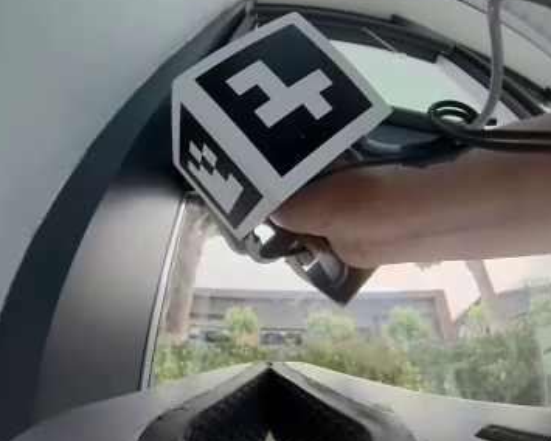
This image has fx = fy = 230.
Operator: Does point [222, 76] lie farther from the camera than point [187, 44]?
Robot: No
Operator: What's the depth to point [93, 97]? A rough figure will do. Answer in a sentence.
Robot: Relative to the camera, point [93, 97] sits at a depth of 16 cm.
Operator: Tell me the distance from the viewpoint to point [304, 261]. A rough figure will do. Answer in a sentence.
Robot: Point [304, 261] sits 16 cm from the camera.
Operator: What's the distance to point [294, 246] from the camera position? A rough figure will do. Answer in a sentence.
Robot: The picture puts point [294, 246] at a depth of 16 cm.
